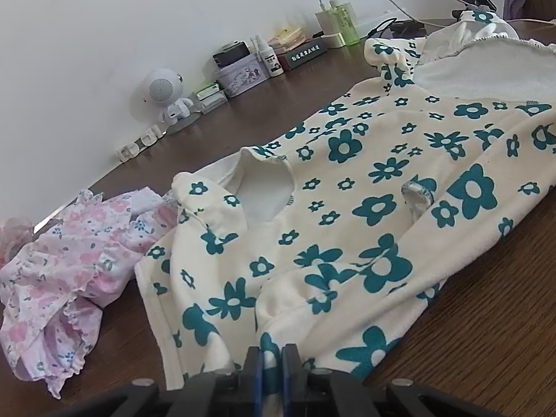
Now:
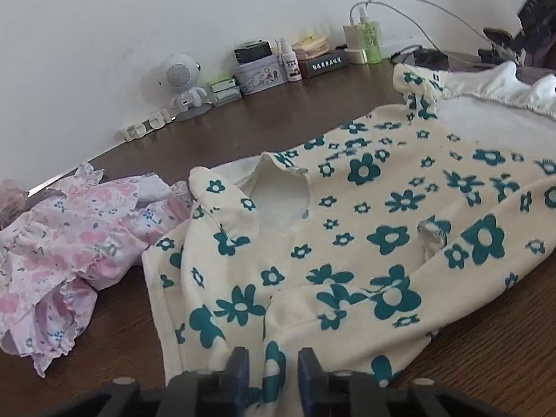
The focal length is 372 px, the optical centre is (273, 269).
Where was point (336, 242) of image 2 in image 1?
[323, 222]
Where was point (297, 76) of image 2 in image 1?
[279, 70]
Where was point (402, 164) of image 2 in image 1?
[382, 135]
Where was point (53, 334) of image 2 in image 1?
[64, 356]
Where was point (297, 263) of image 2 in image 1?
[285, 249]
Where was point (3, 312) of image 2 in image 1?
[13, 341]
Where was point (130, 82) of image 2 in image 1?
[116, 105]
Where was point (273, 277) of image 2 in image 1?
[262, 267]
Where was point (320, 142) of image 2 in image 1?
[301, 129]
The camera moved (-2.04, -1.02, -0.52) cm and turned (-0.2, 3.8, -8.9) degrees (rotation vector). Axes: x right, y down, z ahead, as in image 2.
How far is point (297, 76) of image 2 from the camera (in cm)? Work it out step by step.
In image 1: (279, 70)
Lens distortion: too large to triangulate
Depth by eye ≈ 68.6 cm
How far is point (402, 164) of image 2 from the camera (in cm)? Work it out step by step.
In image 1: (382, 135)
Lens distortion: too large to triangulate
Depth by eye ≈ 30.2 cm
